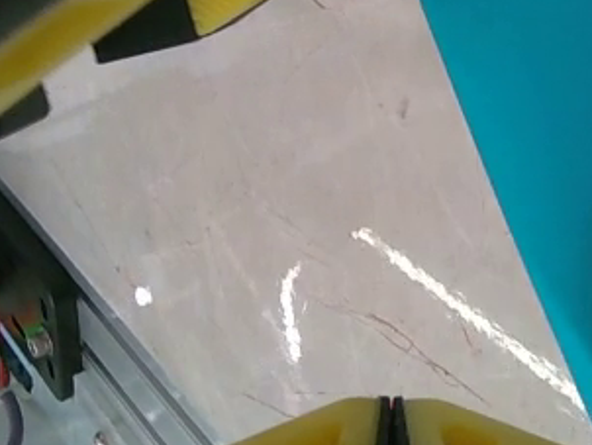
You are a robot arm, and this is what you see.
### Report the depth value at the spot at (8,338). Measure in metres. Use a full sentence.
Relative to the camera, the spot at (8,338) sits at a depth of 0.400 metres.

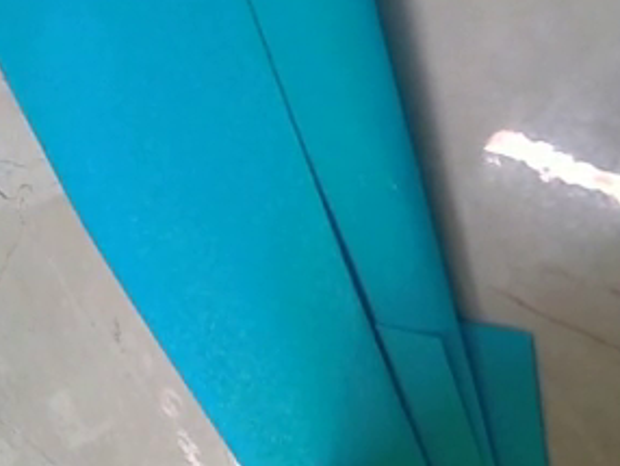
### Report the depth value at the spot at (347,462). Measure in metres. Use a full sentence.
Relative to the camera, the spot at (347,462) sits at a depth of 0.083 metres.

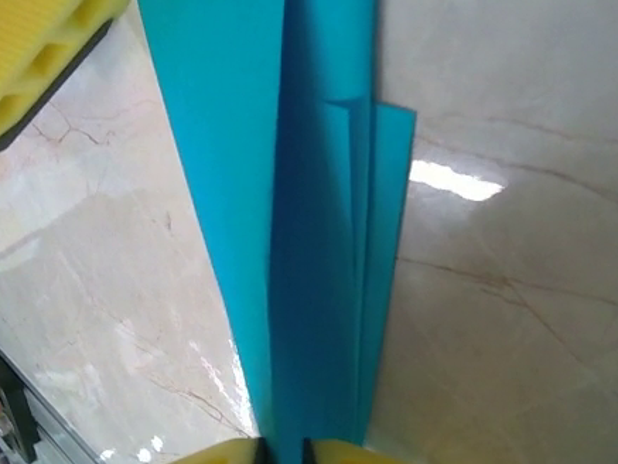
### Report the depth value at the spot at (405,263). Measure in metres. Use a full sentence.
Relative to the camera, the spot at (405,263) sits at a depth of 0.077 metres.

